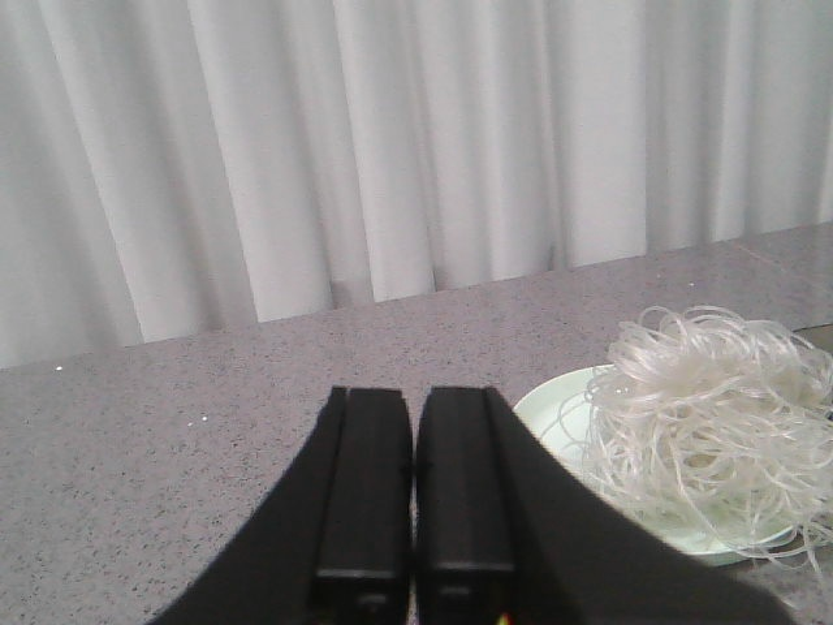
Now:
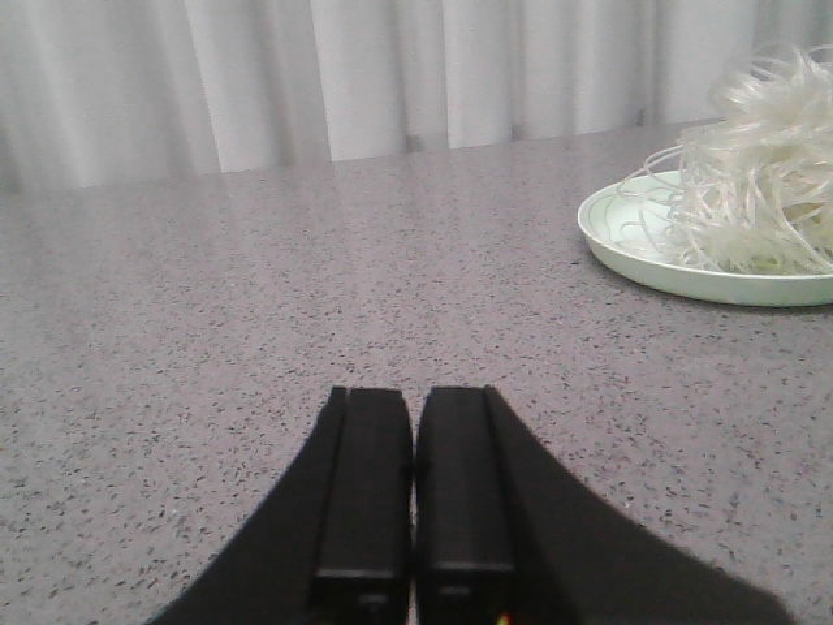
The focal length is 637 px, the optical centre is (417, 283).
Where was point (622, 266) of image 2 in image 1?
hidden
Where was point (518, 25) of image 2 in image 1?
[431, 184]
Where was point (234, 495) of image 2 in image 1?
out of view
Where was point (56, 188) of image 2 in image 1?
out of view
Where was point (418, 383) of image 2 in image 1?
out of view
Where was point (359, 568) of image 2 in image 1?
on the gripper
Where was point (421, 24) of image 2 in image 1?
[338, 187]
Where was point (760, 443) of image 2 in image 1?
out of view
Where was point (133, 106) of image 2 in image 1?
[47, 283]
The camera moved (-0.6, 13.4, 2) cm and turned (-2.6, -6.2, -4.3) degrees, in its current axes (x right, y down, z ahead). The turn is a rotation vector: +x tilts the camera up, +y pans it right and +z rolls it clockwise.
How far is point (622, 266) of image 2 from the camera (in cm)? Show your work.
Match in image 1: hidden, so can't triangulate
Depth: about 34.1 cm
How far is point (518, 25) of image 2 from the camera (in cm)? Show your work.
Match in image 1: (431, 184)
Lens distortion: small
Corrected for the turn = (431, 184) rotated by (2.6, 6.2, 4.3) degrees = (509, 157)
Shift in y = 157 - 25 = 132 px
Pixels from centre = 157 - 283 = -126 px
Depth = (focal length * move down - pixels from centre * move ahead) / shift = (637 * 13.4 - (-126) * 2) / 132 = (8535.8 - (-252)) / 132 = 8787.8 / 132 = 66.6 cm
